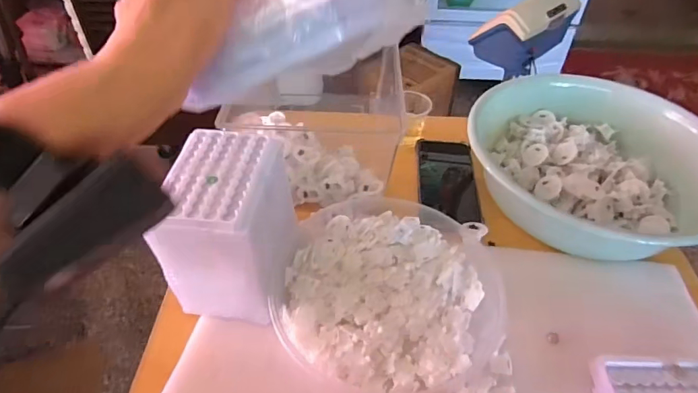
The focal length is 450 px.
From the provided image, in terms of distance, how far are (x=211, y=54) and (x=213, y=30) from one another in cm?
1.4

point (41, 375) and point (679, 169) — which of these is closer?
point (679, 169)

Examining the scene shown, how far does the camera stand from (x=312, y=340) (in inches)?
17.24

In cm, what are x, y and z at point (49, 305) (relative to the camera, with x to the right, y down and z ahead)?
(-78.1, 28.4, 116.9)

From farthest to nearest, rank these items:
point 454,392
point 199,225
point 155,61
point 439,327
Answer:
point 439,327, point 454,392, point 199,225, point 155,61

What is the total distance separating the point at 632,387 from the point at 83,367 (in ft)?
4.284

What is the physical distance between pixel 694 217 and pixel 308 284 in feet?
1.574

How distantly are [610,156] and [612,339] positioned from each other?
0.256 m

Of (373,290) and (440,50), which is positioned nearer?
(373,290)

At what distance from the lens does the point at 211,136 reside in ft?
1.487

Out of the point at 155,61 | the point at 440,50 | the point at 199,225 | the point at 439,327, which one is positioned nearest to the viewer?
the point at 155,61

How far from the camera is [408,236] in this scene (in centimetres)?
51.4

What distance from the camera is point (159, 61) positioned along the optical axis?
219 millimetres

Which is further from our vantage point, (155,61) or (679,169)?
(679,169)

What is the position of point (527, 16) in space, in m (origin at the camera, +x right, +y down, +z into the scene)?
(0.416, -0.421, 1.061)

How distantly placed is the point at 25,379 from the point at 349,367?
1.108m

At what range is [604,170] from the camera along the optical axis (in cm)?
60.2

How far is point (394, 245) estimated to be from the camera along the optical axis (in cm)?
51.7

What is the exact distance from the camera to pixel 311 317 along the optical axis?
17.84 inches

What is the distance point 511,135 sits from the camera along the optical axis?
2.169ft

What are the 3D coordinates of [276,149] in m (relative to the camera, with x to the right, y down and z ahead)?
(-0.073, -0.047, 0.452)

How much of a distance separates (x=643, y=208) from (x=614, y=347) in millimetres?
193

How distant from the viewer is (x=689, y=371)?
408 mm
